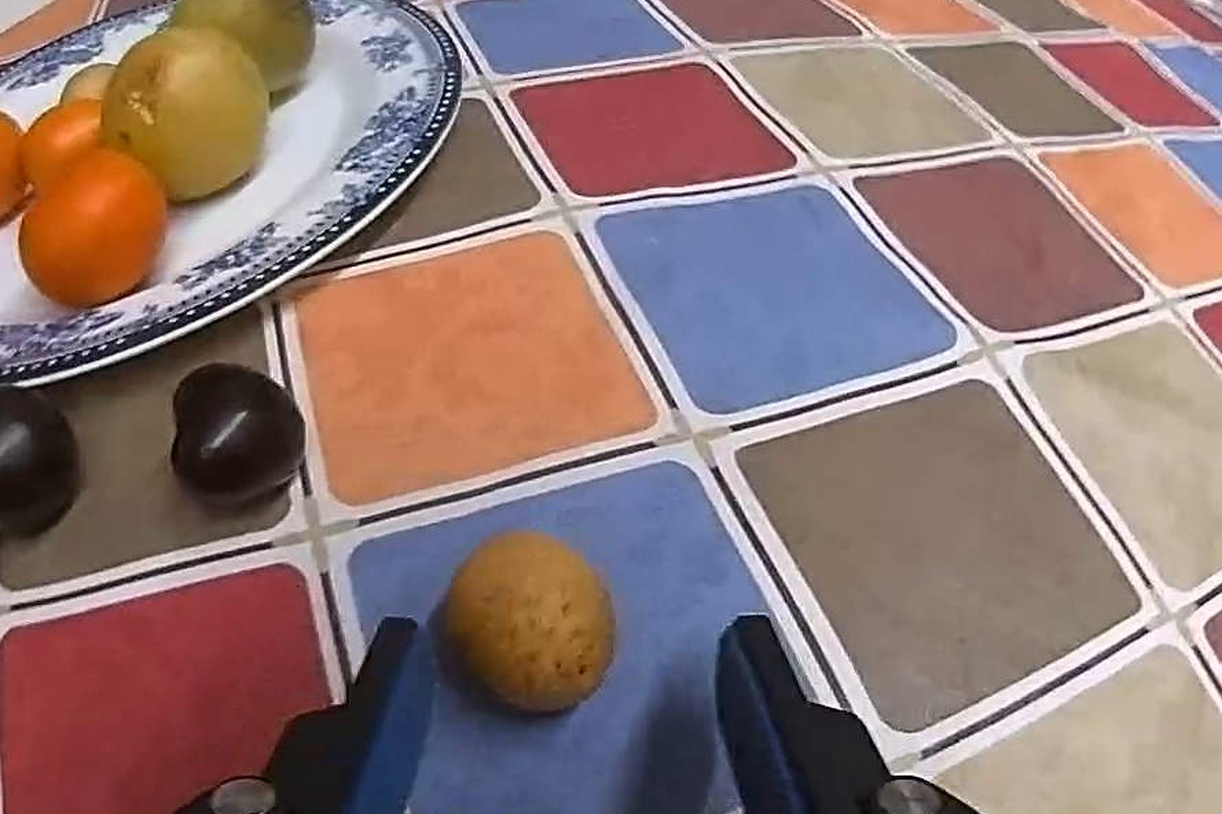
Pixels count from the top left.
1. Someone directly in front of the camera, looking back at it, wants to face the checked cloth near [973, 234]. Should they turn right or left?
Left.
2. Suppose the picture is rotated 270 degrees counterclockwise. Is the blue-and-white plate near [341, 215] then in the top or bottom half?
Top.
